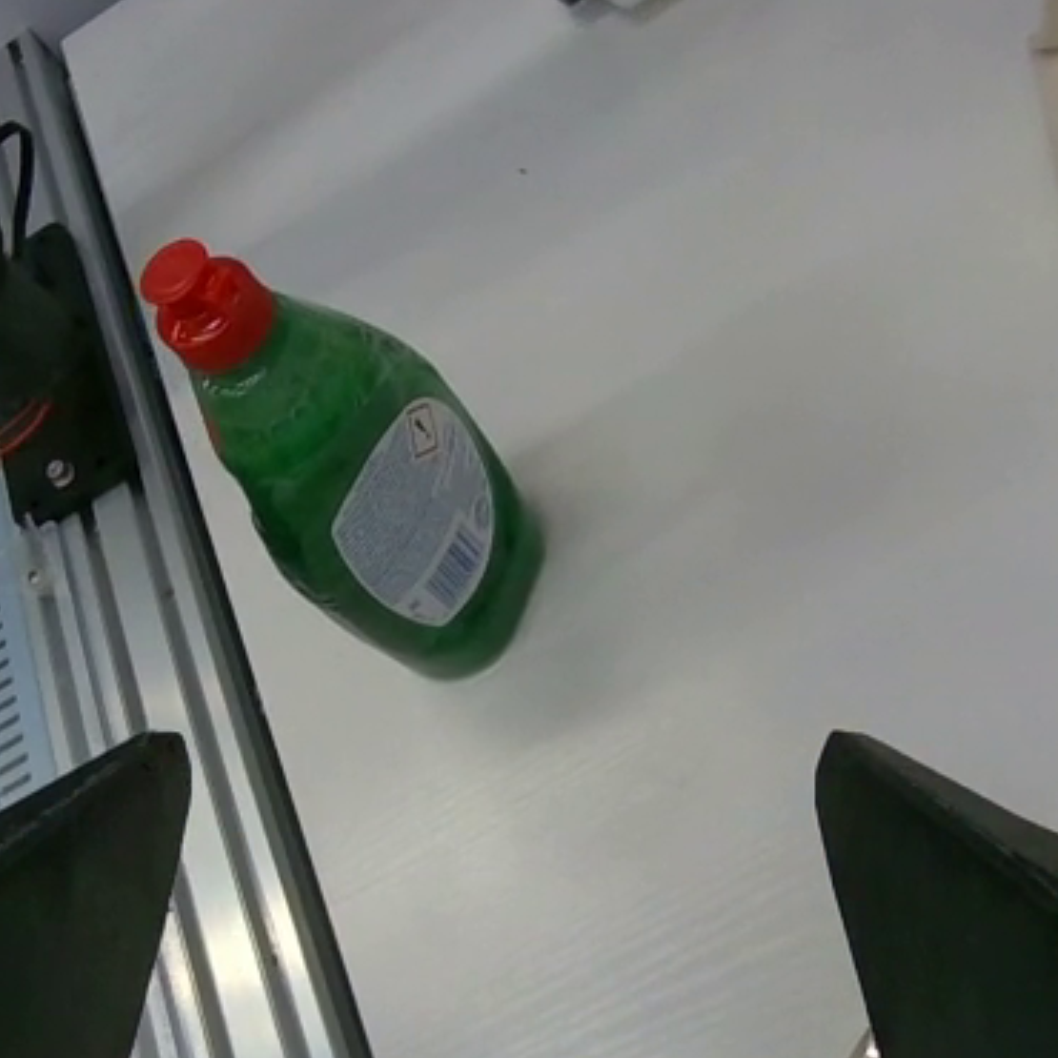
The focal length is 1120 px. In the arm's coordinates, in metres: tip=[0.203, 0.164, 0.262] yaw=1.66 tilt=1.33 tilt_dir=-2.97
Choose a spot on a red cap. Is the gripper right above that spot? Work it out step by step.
Red cap: pixel (201, 295)
Spot straight below the gripper: (758, 989)
Gap right in the picture ≈ -0.099 m
Gap up in the picture ≈ 0.151 m
Picture right, in the arm's axes = (cos(yaw), sin(yaw)) = (cos(1.66), sin(1.66)) = (-0.089, 0.996)
Picture up, in the arm's axes = (-sin(yaw), cos(yaw)) = (-0.996, -0.089)
Move = gap right × picture right + gap up × picture up = -0.099 × (-0.089, 0.996) + 0.151 × (-0.996, -0.089) = (-0.142, -0.112) m
Goal = tip + move = (0.203, 0.164) + (-0.142, -0.112) = (0.061, 0.052) m
Length of the move = √((-0.142)² + (-0.112)²) = 0.181 m
Lined up (within 0.02 m)? 0.181 ≥ 0.02, so no
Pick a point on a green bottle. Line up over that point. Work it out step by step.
Green bottle: pixel (373, 476)
Spot straight below the gripper: (758, 989)
Gap right in the picture ≈ -0.088 m
Gap up in the picture ≈ 0.142 m
Picture right, in the arm's axes = (cos(yaw), sin(yaw)) = (cos(1.66), sin(1.66)) = (-0.089, 0.996)
Picture up, in the arm's axes = (-sin(yaw), cos(yaw)) = (-0.996, -0.089)
Move = gap right × picture right + gap up × picture up = -0.088 × (-0.089, 0.996) + 0.142 × (-0.996, -0.089) = (-0.134, -0.100) m
Goal = tip + move = (0.203, 0.164) + (-0.134, -0.100) = (0.069, 0.064) m
Length of the move = √((-0.134)² + (-0.100)²) = 0.167 m
Lined up before the move (within 0.02 m)? 0.167 ≥ 0.02, so no
